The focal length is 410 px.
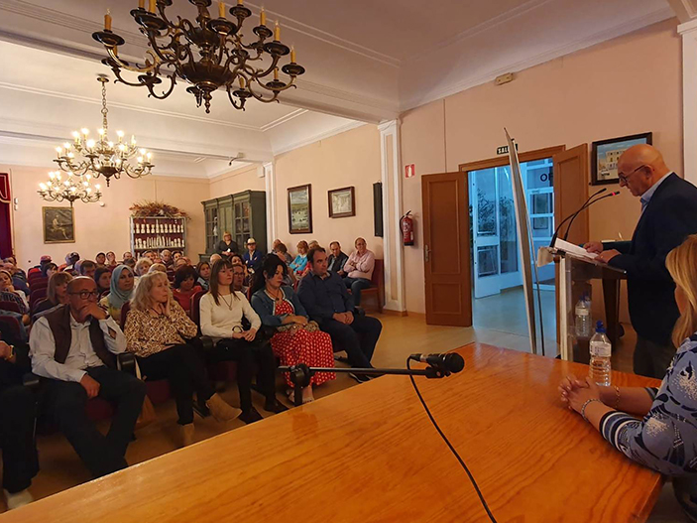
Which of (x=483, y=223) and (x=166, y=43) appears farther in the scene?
(x=483, y=223)

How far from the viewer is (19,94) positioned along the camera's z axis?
18.4ft

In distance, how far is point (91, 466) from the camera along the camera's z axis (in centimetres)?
206

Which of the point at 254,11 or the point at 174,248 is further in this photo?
the point at 174,248

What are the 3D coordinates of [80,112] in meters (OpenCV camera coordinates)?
(-3.97, -2.21, 6.22)

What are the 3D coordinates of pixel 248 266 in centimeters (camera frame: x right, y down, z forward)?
(-191, 9, 795)

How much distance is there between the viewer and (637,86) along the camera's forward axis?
3.67 metres

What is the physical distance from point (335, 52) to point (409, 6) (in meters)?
0.97

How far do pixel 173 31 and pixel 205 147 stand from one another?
536 cm

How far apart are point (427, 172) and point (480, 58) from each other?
59.2 inches

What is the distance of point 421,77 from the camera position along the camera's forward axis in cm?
523

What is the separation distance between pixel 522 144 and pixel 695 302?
159 inches

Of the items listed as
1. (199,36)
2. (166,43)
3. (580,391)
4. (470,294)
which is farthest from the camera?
(470,294)

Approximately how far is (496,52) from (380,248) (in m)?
3.09

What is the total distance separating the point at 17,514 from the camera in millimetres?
759

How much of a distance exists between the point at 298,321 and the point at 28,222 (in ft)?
26.5

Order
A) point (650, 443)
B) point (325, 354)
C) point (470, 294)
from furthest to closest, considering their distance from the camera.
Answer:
point (470, 294), point (325, 354), point (650, 443)

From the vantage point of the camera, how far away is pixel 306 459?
910 millimetres

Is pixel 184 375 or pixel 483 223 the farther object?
pixel 483 223

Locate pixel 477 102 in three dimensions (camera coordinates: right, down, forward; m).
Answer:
(1.56, -1.91, 4.92)

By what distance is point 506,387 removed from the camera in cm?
126

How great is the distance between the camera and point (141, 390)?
2.34 m

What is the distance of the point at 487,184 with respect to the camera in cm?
785
